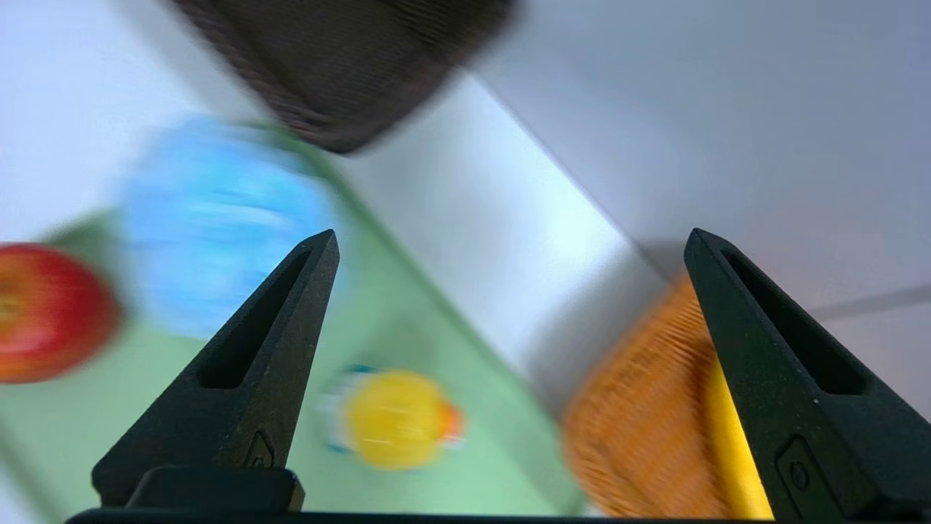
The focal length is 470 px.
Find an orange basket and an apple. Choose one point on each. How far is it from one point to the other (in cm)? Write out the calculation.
Orange basket: pixel (638, 448), depth: about 35.5 cm
Apple: pixel (60, 308), depth: about 24.9 cm
Offset in the image plane: about 36.5 cm
Depth offset = 35.5 - 24.9 = 10.6 cm
Straight-line distance = sqrt(offset in the image plane^2 + depth offset^2) = sqrt(36.5^2 + 10.6^2) = 38.0 cm
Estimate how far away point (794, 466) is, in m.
0.08
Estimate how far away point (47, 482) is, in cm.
27.8
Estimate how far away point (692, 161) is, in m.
0.32
